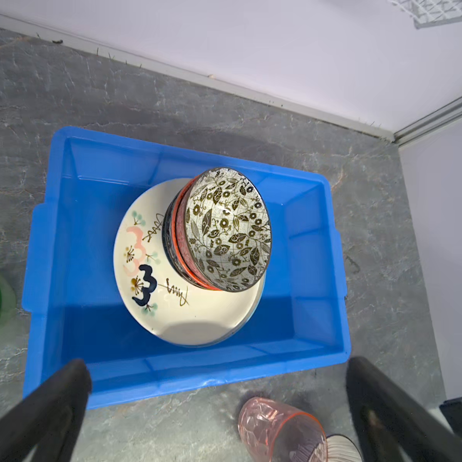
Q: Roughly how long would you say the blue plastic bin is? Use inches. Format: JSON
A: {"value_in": 14.6}
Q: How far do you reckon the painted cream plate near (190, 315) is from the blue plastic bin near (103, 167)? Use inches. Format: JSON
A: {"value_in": 8.0}
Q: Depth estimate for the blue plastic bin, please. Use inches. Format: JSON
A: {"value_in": 12.6}
